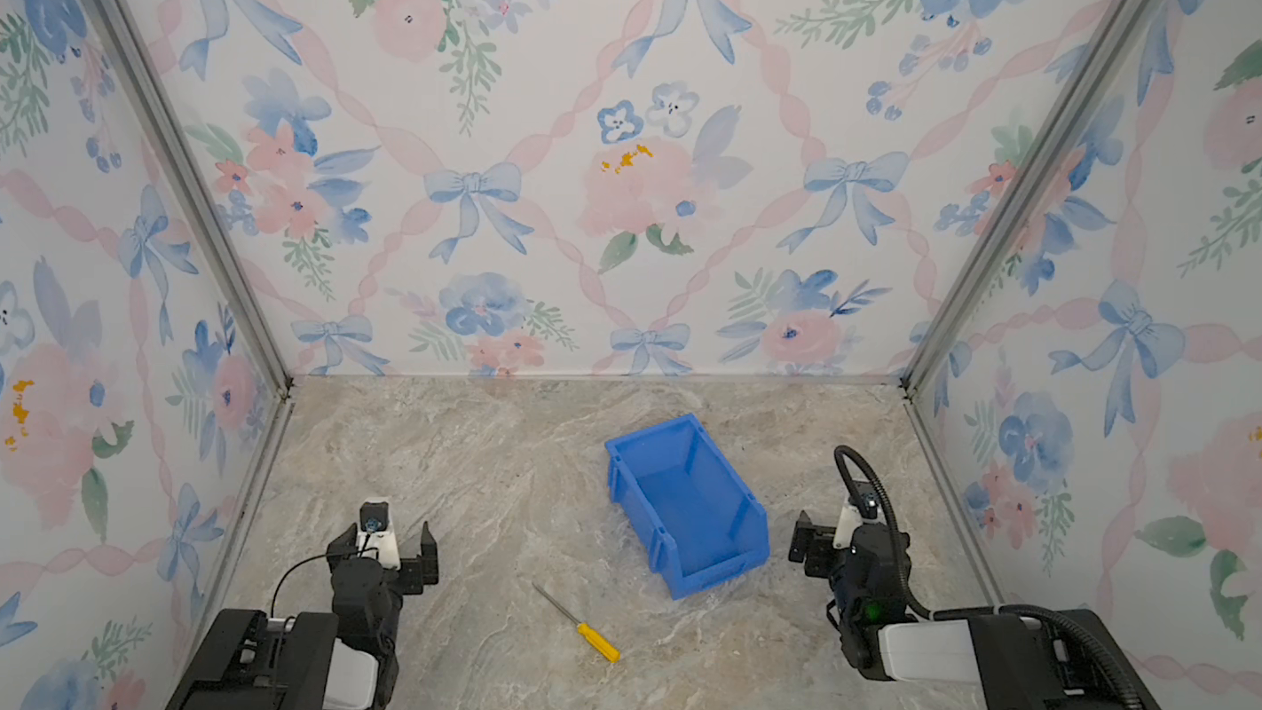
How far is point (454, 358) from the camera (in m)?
1.228
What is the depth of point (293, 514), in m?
1.049
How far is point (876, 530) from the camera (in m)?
0.760
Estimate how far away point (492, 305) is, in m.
1.140
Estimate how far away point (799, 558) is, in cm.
90.8
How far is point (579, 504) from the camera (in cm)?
105.9
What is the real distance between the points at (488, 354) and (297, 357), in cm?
35.4
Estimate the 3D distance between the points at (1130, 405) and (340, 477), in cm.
108.9
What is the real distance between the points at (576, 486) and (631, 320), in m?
0.317
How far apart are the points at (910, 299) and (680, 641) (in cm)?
70.2
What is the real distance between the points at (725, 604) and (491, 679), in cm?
34.6
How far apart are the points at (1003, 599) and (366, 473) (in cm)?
101.3
